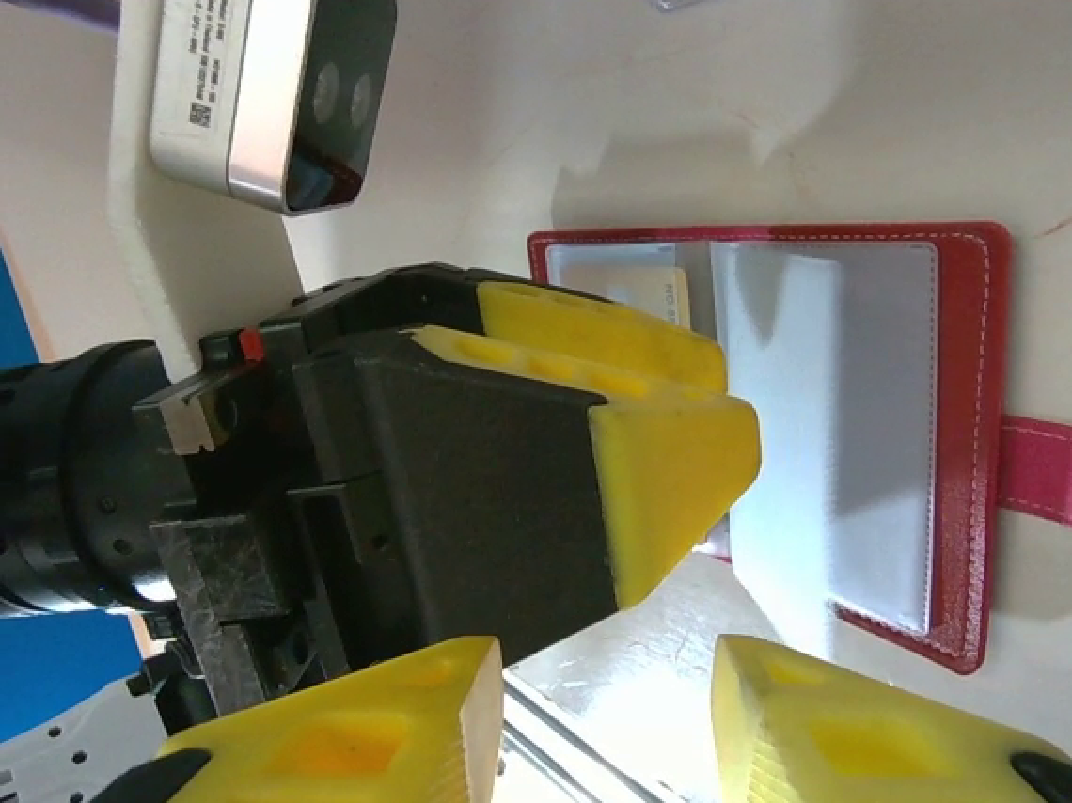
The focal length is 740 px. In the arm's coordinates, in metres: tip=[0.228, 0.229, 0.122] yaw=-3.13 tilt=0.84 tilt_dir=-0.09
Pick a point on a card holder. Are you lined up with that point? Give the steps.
Card holder: at (963, 429)
Where the gripper would land, going straight down: (960, 445)
Offset right in the image ≈ 0.000 m
Offset up in the image ≈ 0.003 m
Image right, in the arm's axes = (cos(yaw), sin(yaw)) = (cos(-3.13), sin(-3.13)) = (-1.000, -0.012)
Image up, in the arm's axes = (-sin(yaw), cos(yaw)) = (0.012, -1.000)
Move = offset right * image right + offset up * image up = 0.000 * (-1.000, -0.012) + 0.003 * (0.012, -1.000) = (0.000, -0.003) m
Goal = tip + move = (0.228, 0.229) + (0.000, -0.003) = (0.228, 0.226) m
Distance to move = sqrt(0.000^2 + (-0.003)^2) = 0.003 m
Lined up (within 0.02 m)? 0.003 < 0.02, so yes
